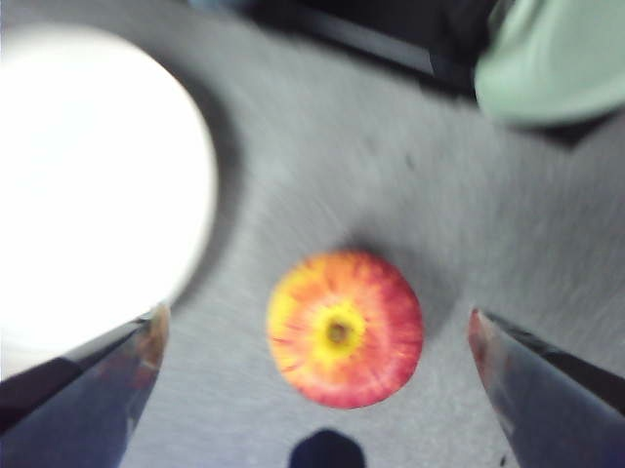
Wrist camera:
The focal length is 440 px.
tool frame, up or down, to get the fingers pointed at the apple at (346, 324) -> down
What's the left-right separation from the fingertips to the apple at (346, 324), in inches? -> right 0.4 inches
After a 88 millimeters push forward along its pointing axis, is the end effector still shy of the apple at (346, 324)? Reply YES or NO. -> NO
